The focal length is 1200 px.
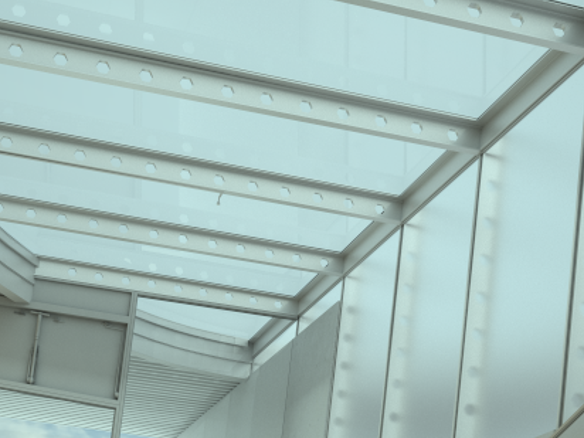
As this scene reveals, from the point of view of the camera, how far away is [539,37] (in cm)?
833

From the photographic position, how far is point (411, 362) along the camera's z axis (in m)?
10.4

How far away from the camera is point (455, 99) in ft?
31.8

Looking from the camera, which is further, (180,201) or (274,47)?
(180,201)

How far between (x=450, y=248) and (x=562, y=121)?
183 cm

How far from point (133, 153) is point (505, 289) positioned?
3735mm

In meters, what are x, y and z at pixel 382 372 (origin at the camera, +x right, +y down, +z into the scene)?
(0.82, 1.36, 11.14)

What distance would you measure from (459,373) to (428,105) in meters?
2.05

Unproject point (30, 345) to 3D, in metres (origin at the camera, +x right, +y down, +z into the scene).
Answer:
(-2.90, 1.38, 13.67)

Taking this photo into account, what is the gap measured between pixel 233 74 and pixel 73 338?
17.3ft

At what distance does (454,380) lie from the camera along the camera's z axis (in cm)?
938

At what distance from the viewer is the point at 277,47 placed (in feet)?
30.1

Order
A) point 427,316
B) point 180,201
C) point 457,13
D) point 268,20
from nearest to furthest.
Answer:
point 457,13 → point 268,20 → point 427,316 → point 180,201

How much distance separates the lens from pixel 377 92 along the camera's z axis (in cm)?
970

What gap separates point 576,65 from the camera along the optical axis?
8631 mm

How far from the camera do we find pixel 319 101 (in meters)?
9.74

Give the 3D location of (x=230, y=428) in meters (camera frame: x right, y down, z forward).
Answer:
(-0.73, 2.36, 13.92)

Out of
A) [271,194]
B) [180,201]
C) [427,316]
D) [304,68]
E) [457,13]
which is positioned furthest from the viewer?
[180,201]

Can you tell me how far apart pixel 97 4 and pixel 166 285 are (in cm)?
587

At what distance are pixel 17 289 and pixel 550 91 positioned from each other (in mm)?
6784

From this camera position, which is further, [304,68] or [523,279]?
[304,68]

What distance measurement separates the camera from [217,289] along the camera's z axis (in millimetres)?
14459
